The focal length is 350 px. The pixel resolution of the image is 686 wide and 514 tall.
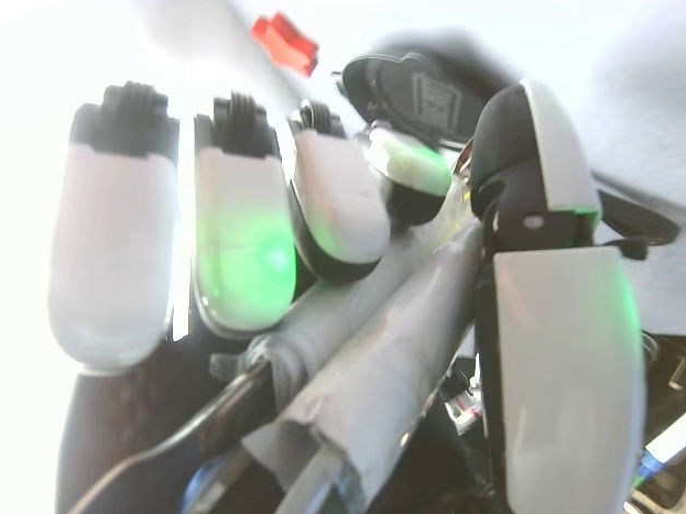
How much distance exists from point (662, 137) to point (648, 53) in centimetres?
6.0

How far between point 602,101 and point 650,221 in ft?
0.360

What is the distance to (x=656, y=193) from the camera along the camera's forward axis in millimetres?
232

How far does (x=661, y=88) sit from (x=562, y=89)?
48 mm

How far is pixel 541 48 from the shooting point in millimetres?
182

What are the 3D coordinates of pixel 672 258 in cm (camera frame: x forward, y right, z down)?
(29.8, 29.5, 0.1)

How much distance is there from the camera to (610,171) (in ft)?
0.784

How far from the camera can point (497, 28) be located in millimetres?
185

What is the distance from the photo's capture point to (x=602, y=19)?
0.491 ft

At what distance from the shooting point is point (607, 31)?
0.504 feet

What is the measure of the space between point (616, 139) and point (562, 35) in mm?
81

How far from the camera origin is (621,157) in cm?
22.1

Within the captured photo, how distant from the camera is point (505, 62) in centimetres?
20.3

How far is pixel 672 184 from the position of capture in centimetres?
21.6

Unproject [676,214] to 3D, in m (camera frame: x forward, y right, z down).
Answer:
(0.240, 0.240, -0.031)

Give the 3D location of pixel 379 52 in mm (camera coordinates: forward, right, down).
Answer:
(260, 27, -153)

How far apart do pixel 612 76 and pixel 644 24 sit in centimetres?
3.4
